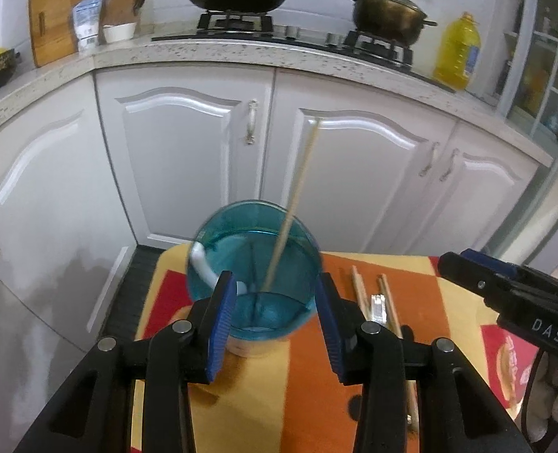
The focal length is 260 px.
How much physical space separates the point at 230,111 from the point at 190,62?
0.477ft

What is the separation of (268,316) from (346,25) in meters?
1.057

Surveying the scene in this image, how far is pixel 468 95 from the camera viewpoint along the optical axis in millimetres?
649

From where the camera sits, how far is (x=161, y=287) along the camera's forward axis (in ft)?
1.041

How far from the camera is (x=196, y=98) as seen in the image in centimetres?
49.1

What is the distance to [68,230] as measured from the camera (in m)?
0.474

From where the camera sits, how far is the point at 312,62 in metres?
0.407

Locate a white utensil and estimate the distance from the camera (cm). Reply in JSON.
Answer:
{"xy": [203, 263], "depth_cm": 21.0}

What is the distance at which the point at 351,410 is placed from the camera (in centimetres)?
23.5

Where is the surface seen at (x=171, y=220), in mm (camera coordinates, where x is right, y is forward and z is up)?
(-345, 776, 19)

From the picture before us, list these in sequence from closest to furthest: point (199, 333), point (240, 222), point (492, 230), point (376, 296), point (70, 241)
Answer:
point (199, 333) → point (240, 222) → point (376, 296) → point (70, 241) → point (492, 230)

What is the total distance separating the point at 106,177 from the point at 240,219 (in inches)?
23.84

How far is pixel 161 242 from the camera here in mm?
857

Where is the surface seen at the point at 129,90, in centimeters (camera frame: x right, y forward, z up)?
(-35.3, 46.5, 31.9)

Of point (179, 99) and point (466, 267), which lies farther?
point (179, 99)

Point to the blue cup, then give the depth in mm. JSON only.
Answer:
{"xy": [255, 263], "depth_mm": 266}

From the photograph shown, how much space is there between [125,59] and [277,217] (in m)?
0.501

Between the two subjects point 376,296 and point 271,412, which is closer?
point 271,412

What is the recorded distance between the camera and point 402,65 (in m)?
0.576
